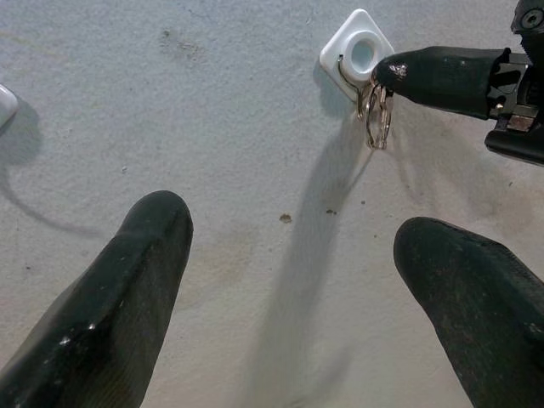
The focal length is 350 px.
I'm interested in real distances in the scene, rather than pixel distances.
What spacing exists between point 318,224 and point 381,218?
0.174 ft

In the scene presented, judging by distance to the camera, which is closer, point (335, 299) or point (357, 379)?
point (335, 299)

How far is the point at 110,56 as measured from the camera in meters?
0.174

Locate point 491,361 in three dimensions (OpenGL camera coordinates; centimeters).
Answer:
(4.2, -3.0, -6.5)

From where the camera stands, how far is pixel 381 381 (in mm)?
329

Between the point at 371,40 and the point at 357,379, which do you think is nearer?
the point at 371,40

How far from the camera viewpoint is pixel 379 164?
247 mm

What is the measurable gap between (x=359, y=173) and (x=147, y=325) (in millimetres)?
202

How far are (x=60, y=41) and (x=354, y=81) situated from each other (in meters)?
0.160

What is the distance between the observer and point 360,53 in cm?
21.0

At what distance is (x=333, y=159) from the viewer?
23.5 centimetres

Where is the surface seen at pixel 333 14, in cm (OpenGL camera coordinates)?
(3.6, 11.2, -20.3)

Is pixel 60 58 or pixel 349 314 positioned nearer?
pixel 60 58

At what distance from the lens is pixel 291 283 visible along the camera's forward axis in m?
0.260

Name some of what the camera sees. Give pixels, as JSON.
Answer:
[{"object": "key ring", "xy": [378, 115]}]

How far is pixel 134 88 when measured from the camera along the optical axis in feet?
0.597

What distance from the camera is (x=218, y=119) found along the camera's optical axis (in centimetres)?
20.2

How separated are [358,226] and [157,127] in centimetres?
15.8
